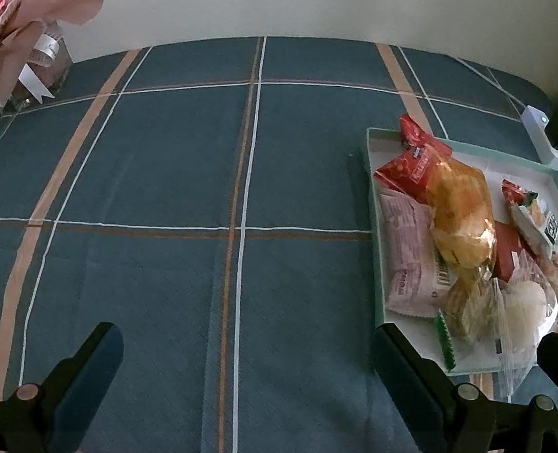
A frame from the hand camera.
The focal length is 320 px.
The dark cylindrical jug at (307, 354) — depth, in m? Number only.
not visible

